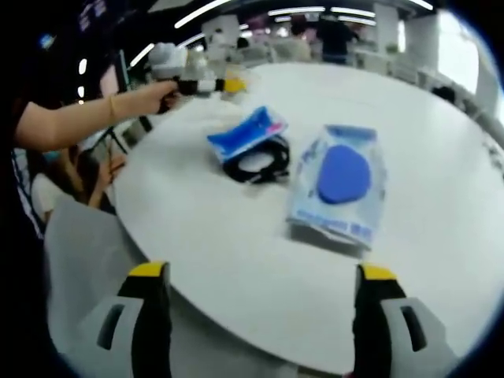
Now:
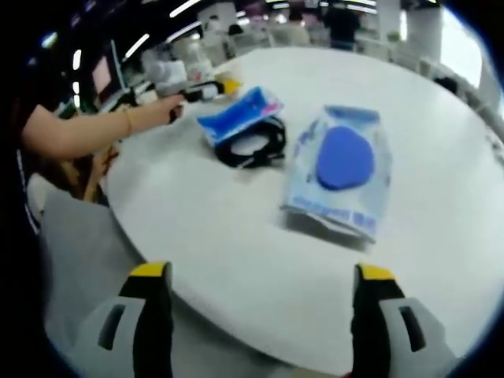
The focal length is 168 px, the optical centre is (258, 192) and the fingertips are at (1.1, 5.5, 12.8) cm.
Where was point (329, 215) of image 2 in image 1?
[329, 226]
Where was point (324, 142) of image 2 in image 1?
[324, 160]
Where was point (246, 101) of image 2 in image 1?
[253, 121]
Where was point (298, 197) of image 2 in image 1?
[301, 210]
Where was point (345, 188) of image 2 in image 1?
[343, 202]
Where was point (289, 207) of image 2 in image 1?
[293, 219]
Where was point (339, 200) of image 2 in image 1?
[338, 213]
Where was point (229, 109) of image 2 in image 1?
[237, 127]
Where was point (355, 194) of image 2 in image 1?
[353, 207]
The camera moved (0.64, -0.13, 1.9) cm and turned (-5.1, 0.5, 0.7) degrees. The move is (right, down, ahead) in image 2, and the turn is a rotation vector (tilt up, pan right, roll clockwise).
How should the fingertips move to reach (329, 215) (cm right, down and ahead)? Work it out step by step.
Same point in image 1: (329, 226)
Lens distortion: small
Without the rotation = (329, 226) rotated by (5.1, -0.5, -0.7) degrees = (327, 210)
Shift in y = 210 - 215 = -5 px, too small to triangulate
Depth ~ 14.4 cm
Right of the camera ~ 6.4 cm
Down from the camera ~ 2.1 cm
From the fingertips = (right, down, depth) - fingertips = (6.4, 2.1, 14.4) - (1.1, 5.5, 12.8) = (5.3, -3.4, 1.6) cm
Between the fingers? no
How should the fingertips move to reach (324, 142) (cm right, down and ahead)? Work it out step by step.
Same point in image 1: (324, 160)
Lens distortion: small
Without the rotation = (324, 160) rotated by (5.1, -0.5, -0.7) degrees = (323, 144)
Shift in y = 144 - 142 = 2 px, too small to triangulate
Depth ~ 20.8 cm
Right of the camera ~ 8.8 cm
Down from the camera ~ -6.6 cm
From the fingertips = (right, down, depth) - fingertips = (8.8, -6.6, 20.8) - (1.1, 5.5, 12.8) = (7.7, -12.1, 8.0) cm
Between the fingers? no
